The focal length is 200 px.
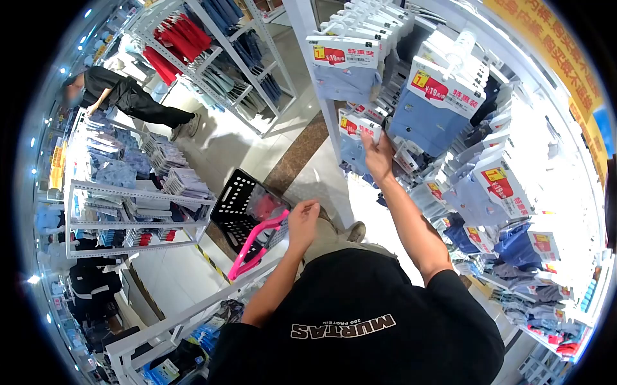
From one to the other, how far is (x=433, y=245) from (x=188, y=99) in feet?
11.107

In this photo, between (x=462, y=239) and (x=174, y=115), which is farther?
(x=174, y=115)

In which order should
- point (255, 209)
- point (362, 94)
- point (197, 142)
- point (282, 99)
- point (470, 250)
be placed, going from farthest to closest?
point (197, 142) → point (282, 99) → point (255, 209) → point (470, 250) → point (362, 94)

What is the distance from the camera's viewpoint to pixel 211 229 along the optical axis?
1.803m

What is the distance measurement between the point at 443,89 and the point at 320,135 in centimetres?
147.2

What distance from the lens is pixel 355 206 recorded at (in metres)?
1.548

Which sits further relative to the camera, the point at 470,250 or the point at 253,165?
the point at 253,165

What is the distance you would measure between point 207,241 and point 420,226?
2.072 m

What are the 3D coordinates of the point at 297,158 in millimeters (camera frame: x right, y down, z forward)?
(-204, -400, 1643)

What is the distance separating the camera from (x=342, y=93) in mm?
364

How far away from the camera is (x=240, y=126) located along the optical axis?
1.849 meters

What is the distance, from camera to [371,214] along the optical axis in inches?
60.82

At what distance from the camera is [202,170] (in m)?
1.743

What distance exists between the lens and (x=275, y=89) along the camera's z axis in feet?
4.567

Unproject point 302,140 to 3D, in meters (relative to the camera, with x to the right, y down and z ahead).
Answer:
(-0.162, -0.566, 1.652)

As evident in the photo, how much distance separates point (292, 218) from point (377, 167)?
226 mm

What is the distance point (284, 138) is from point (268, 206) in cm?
66.1

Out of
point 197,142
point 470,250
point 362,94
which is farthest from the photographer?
point 197,142

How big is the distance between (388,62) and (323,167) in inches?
50.96

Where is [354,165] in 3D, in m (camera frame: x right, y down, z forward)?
(0.100, -0.122, 0.582)

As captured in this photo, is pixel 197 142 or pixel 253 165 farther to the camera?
pixel 197 142

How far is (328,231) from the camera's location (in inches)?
34.92

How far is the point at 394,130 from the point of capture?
355 mm
